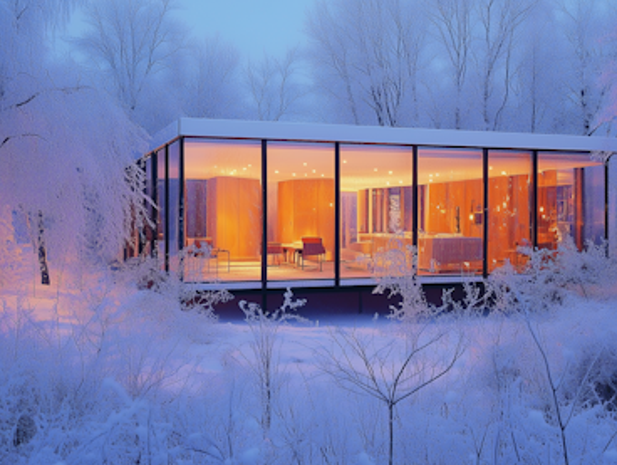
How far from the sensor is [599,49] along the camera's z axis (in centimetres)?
2034

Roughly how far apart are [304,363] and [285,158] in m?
4.51

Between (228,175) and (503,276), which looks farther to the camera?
(228,175)

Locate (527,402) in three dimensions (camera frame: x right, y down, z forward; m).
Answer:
(1.38, 1.06, 3.96)

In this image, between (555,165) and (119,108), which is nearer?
(119,108)

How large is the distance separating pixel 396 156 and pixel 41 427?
7.96m

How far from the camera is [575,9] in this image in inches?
866

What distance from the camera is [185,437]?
290cm

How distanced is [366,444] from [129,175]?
8.22 meters

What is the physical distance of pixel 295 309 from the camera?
1051 cm

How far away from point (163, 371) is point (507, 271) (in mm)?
6103

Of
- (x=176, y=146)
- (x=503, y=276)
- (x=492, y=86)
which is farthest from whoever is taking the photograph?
(x=492, y=86)

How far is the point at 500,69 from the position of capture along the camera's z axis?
2209cm

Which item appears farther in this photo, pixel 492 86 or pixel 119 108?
pixel 492 86

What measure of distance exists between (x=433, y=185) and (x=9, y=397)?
29.1ft

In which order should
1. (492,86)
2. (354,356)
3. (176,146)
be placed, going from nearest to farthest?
1. (354,356)
2. (176,146)
3. (492,86)

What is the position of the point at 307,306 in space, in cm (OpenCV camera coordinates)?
(1, 129, 1143)

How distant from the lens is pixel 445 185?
11.3m

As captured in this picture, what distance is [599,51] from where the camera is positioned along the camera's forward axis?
20.4 meters

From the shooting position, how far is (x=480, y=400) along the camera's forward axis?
4.38 meters

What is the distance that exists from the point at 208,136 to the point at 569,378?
609 centimetres

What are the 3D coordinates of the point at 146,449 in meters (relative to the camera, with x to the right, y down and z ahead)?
(-0.74, 0.99, 3.10)

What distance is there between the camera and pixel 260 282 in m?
9.72
